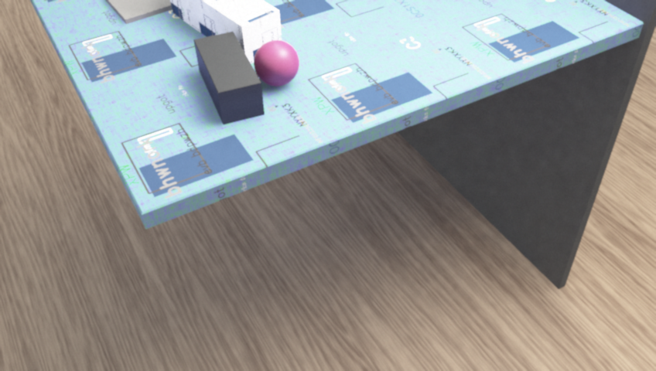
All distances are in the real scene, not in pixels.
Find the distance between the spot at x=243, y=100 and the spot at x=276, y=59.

8 cm

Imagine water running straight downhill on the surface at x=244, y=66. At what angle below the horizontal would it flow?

0 deg

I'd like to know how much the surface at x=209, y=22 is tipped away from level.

90 deg

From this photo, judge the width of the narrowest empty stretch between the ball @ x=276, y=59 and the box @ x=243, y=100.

1 cm

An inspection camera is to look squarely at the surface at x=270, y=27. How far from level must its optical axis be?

0 deg

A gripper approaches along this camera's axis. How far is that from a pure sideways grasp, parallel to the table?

44 deg

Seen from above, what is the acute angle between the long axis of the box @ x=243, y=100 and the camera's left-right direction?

69 deg

